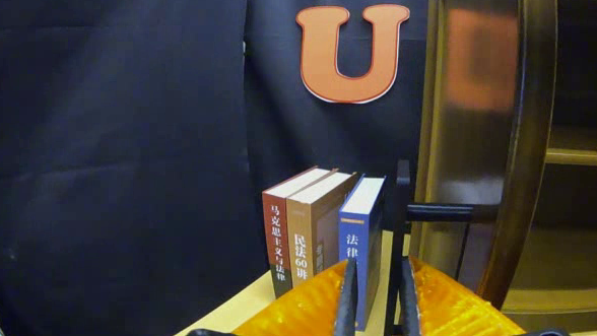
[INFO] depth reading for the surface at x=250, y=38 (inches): 33.3
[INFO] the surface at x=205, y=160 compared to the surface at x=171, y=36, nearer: surface at x=171, y=36
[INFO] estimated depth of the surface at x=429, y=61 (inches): 12.9
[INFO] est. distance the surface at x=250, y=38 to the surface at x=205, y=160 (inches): 15.7
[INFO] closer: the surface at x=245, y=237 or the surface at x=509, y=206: surface at x=509, y=206
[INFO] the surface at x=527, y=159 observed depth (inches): 4.1
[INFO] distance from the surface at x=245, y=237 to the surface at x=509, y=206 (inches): 36.2
